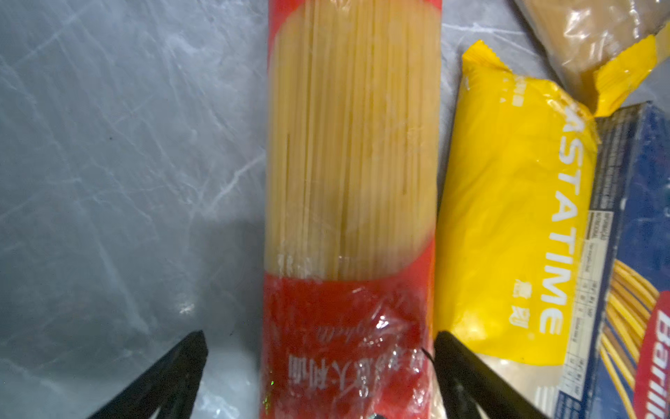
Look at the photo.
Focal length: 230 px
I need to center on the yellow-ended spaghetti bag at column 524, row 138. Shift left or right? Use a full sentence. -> To bring the tool in line with the yellow-ended spaghetti bag at column 524, row 138, nudge it right.
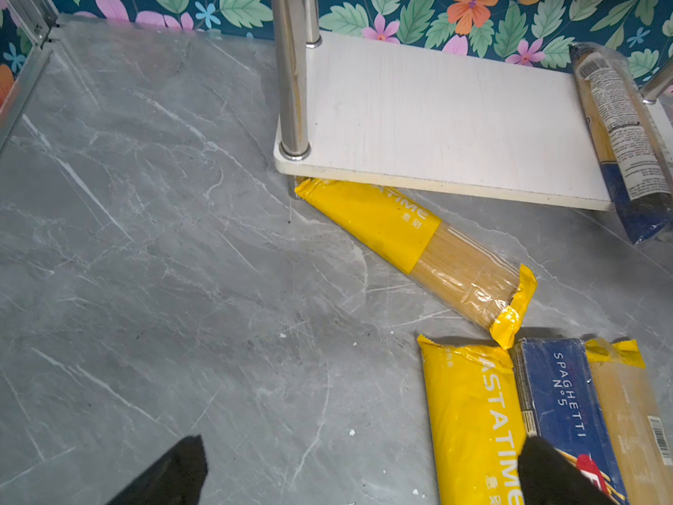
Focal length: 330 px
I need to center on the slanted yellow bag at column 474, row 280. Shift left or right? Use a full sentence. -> To bring the tool in line with the slanted yellow bag at column 474, row 280, nudge it right.
